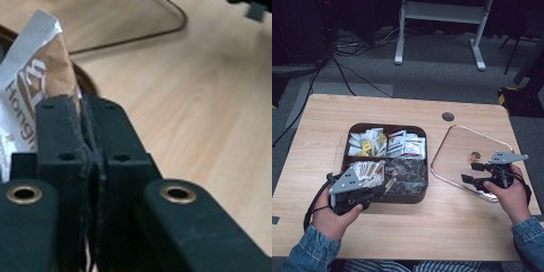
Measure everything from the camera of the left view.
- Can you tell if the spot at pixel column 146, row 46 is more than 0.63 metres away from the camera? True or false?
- false
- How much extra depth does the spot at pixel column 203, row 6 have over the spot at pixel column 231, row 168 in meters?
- 0.187 metres
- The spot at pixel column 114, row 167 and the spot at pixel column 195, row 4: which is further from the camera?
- the spot at pixel column 195, row 4
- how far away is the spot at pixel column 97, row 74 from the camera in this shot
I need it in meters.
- 0.354 metres
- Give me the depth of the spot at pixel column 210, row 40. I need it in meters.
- 0.450 metres
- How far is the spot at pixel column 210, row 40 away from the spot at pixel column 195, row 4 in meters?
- 0.077 metres
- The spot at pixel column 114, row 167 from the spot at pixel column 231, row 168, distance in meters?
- 0.246 metres
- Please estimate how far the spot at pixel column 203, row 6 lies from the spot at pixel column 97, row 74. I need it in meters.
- 0.211 metres
